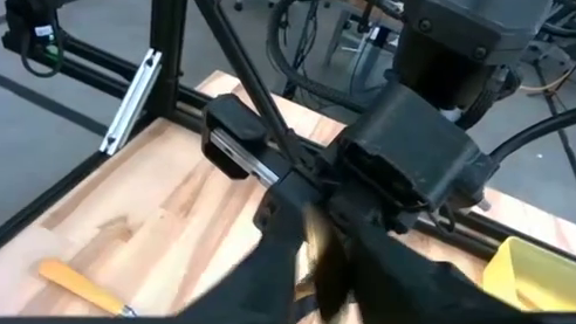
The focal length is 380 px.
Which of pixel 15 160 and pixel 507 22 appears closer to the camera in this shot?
pixel 507 22

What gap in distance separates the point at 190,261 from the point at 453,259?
1.181 ft

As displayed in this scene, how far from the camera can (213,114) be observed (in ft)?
0.646

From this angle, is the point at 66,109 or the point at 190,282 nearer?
the point at 190,282

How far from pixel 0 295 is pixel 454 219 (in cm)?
55.5

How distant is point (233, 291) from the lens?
0.211ft

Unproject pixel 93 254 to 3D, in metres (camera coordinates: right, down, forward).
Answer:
(-0.205, 0.097, 0.400)

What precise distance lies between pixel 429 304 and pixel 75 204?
46.3 centimetres

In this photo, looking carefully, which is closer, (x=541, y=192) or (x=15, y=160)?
(x=15, y=160)

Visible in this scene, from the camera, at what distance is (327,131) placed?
67.8cm

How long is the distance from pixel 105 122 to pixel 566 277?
1.763m

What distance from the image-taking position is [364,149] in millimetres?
160

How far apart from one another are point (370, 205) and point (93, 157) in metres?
0.426

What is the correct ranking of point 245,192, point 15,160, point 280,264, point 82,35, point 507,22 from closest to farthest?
1. point 280,264
2. point 507,22
3. point 245,192
4. point 15,160
5. point 82,35

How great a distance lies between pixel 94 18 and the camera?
2.359 m

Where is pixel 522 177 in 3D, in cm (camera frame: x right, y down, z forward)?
(146.5, 9.5, 233.9)

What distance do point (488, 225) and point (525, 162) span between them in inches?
91.14

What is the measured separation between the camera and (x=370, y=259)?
8.8 cm

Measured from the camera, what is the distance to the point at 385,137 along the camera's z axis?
0.517 ft

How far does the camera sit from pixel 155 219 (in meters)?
0.452

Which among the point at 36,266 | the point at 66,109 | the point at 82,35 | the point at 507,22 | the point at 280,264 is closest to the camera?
the point at 280,264

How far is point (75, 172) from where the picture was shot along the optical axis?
0.472 meters

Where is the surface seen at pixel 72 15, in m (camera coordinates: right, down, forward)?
(-1.291, -0.874, 2.304)
